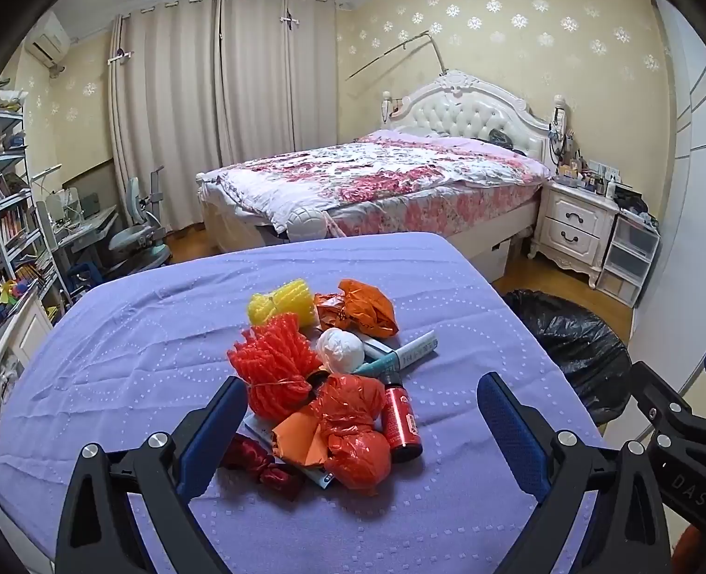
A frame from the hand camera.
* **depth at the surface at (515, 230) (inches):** 57
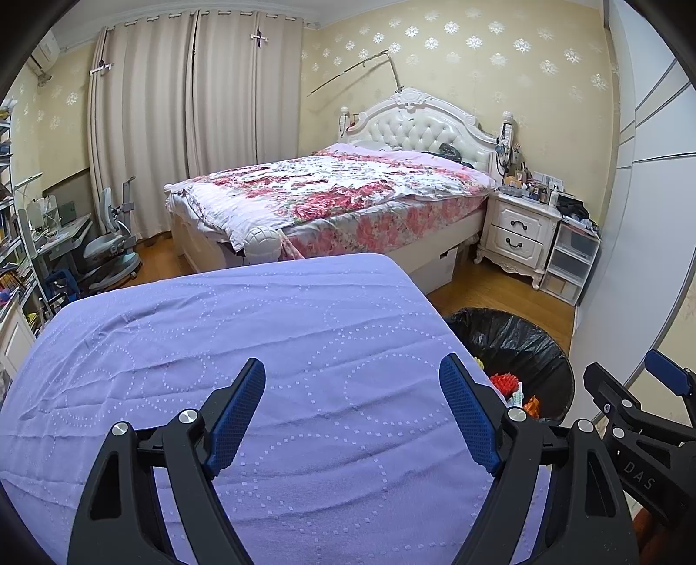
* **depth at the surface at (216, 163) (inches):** 93
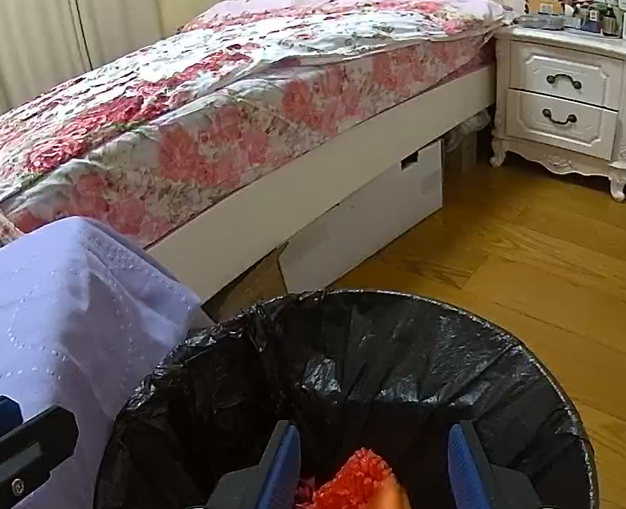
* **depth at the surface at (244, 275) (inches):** 37
